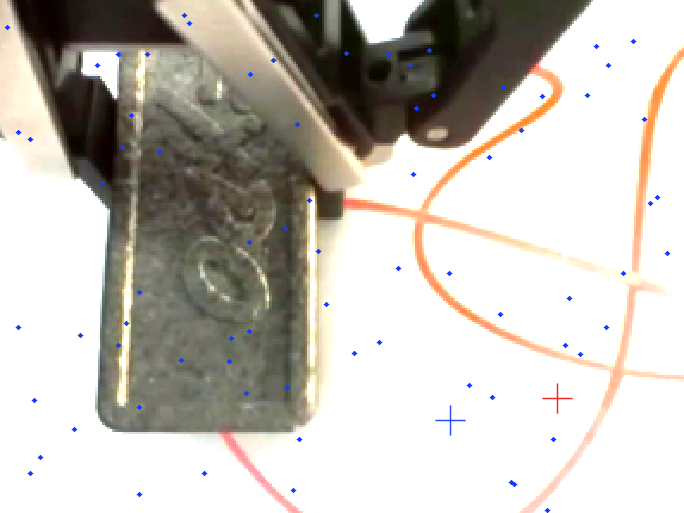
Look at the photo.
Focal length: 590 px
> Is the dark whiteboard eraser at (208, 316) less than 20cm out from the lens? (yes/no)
Yes.
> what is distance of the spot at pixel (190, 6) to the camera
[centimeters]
About 7.4cm.
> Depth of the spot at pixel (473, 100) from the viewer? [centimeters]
About 10.4cm.
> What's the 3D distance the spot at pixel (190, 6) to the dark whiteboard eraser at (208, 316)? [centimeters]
About 7.5cm.
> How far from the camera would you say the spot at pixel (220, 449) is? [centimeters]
About 17.2cm.
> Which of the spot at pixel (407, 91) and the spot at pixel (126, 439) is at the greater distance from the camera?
The spot at pixel (126, 439).
